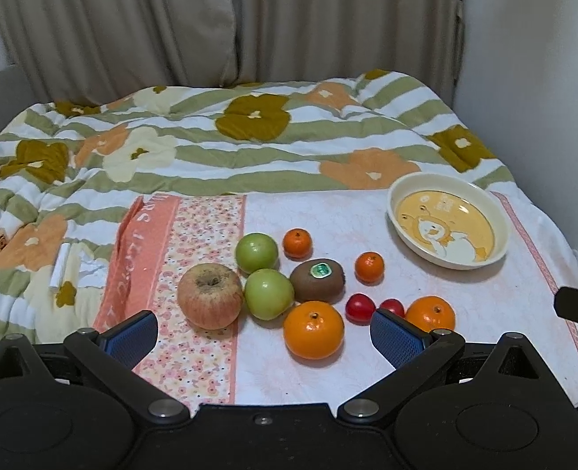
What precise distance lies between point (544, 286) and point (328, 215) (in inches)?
14.05

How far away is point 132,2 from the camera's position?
101.1cm

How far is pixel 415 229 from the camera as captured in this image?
0.458 meters

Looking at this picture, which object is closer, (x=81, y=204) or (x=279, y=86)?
(x=81, y=204)

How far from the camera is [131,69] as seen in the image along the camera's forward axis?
124.7 cm

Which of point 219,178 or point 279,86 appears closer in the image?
point 219,178

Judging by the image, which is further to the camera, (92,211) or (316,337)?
(92,211)

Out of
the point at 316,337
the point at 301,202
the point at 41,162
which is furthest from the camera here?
the point at 41,162

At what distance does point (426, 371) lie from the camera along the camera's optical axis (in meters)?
0.077

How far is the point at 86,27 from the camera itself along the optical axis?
107.2cm

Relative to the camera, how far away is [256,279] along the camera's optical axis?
1.145ft

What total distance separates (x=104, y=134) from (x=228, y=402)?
1.131m

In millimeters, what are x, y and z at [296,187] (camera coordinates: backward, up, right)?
(-818, 118, 19)

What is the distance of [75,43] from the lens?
1.102 metres

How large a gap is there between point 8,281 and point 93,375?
31.90 inches

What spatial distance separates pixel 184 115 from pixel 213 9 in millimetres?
441

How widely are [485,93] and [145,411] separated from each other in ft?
5.031

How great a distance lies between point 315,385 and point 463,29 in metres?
1.574

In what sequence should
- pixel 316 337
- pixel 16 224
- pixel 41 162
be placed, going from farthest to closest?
pixel 41 162
pixel 16 224
pixel 316 337

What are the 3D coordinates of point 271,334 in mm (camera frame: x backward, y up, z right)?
(-354, -109, -19)

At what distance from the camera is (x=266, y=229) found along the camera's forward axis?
1.545ft

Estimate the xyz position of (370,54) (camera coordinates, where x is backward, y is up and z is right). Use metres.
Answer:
(-1.328, 0.824, 0.387)

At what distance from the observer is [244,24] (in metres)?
1.138
